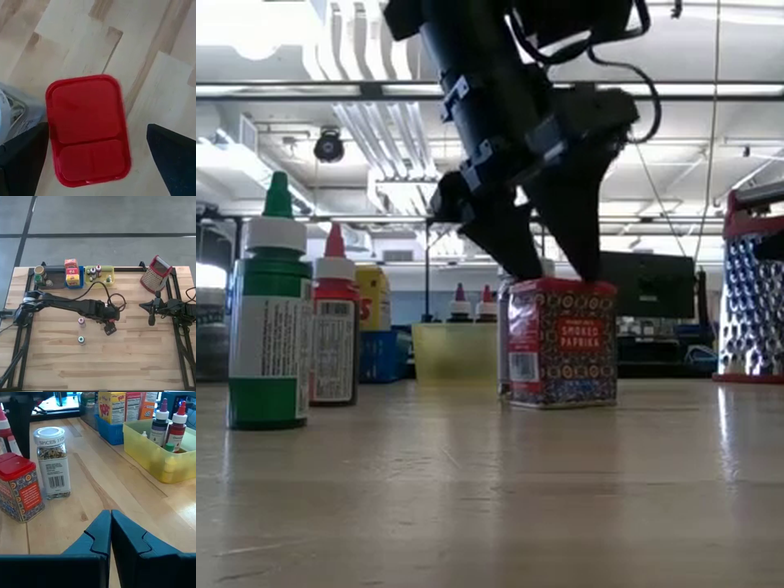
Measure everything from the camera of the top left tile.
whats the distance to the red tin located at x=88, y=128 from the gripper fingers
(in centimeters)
0.8 cm
